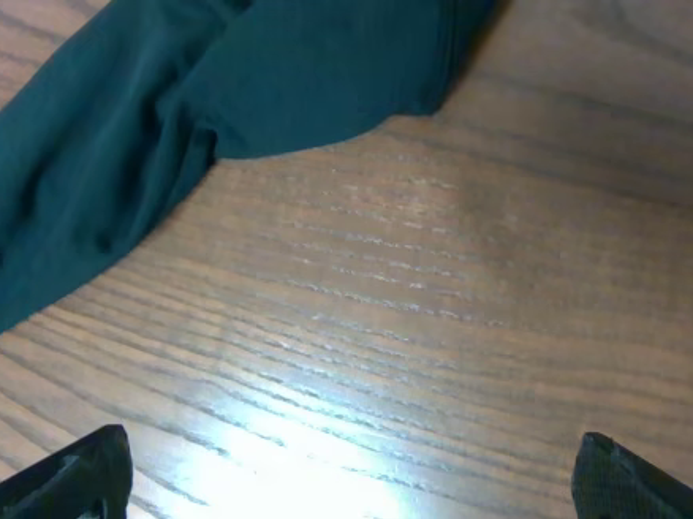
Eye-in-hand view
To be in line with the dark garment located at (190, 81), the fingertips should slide 6.9 centimeters to the left.
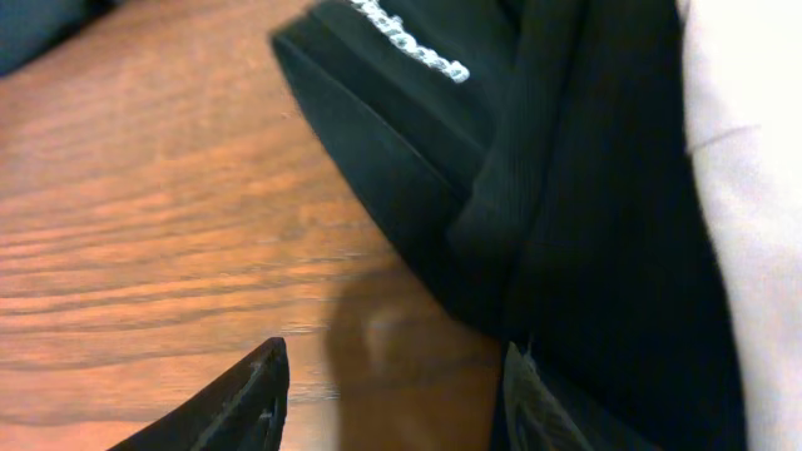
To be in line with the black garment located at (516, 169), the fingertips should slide 3.1 centimeters to the right.
